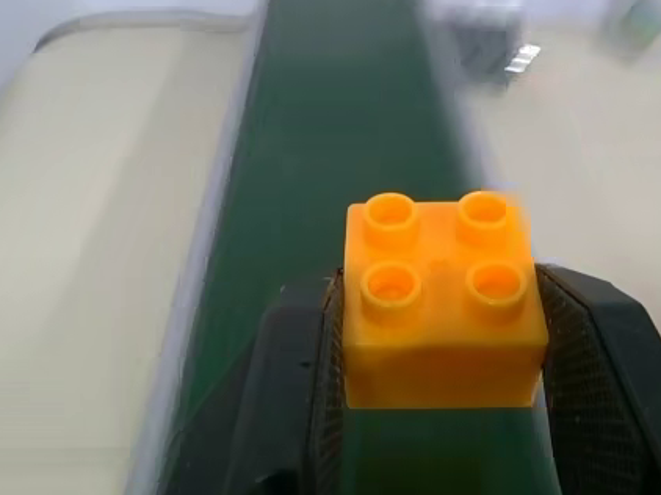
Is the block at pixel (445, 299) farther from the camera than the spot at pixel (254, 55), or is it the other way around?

The spot at pixel (254, 55)

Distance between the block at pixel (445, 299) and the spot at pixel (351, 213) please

1.0 in

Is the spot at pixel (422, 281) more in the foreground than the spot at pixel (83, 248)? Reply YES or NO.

YES

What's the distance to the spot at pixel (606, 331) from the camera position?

2.8 in

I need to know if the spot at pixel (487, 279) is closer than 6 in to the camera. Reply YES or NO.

YES

